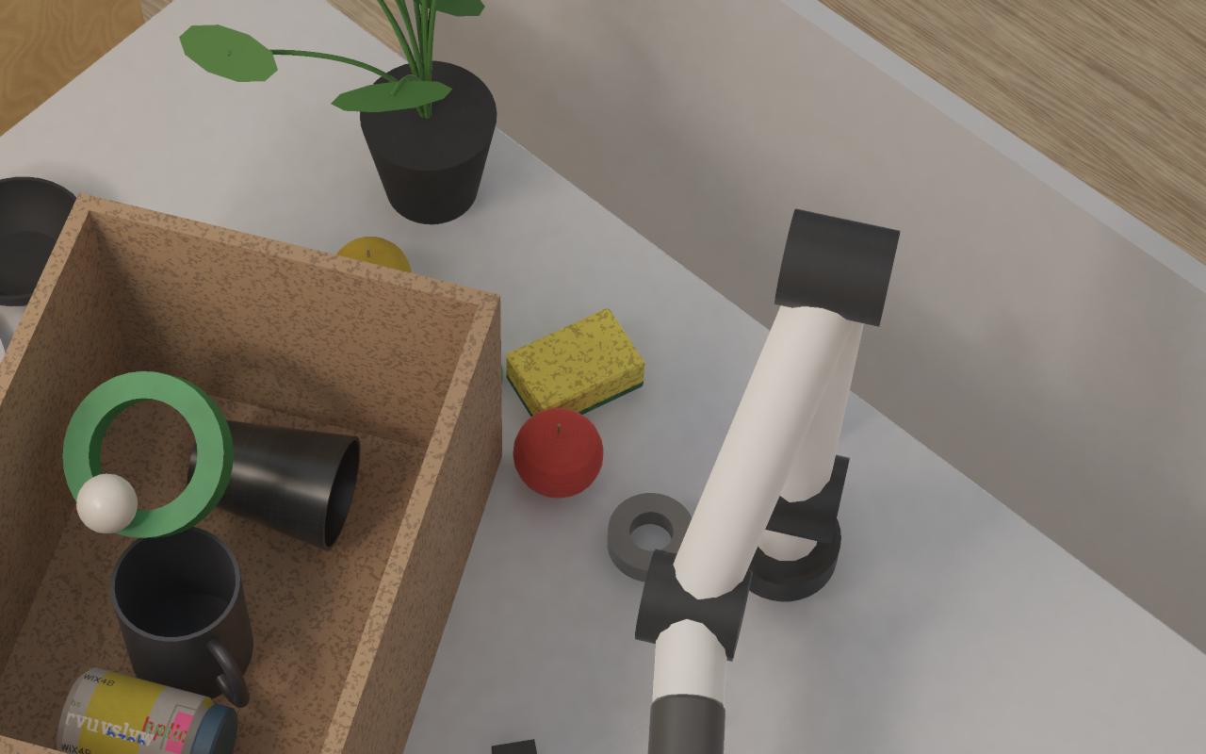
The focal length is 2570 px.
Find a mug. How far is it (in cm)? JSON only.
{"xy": [182, 604], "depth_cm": 183.9}
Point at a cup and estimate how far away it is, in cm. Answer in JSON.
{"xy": [291, 480], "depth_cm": 181.0}
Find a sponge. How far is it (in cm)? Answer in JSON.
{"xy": [577, 367], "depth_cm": 191.9}
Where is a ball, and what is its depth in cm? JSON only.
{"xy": [106, 503], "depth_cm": 169.7}
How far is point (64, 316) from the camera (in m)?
1.757
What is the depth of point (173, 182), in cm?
203.7
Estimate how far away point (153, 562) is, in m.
1.787
